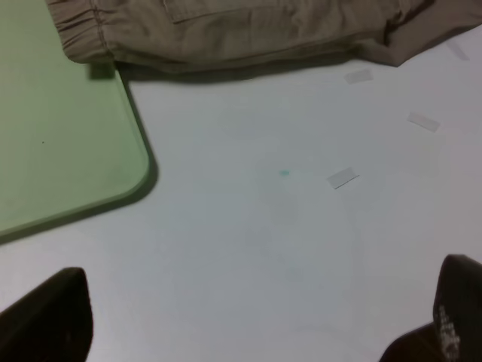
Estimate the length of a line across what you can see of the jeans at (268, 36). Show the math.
Real span: about 41.2 cm
Opposite edges: (59, 36), (452, 36)
Span in pixels = 452 - 59 = 393 px
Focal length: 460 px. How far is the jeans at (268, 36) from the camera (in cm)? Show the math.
Distance from the camera = focal length * real span / span in pixels = 460 * 41.2 / 393 = 48.2 cm
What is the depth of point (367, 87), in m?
0.471
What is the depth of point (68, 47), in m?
0.418
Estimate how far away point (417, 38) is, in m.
0.495
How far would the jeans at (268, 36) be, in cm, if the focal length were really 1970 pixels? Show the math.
Distance from the camera = focal length * real span / span in pixels = 1970 * 41.2 / 393 = 206.5 cm
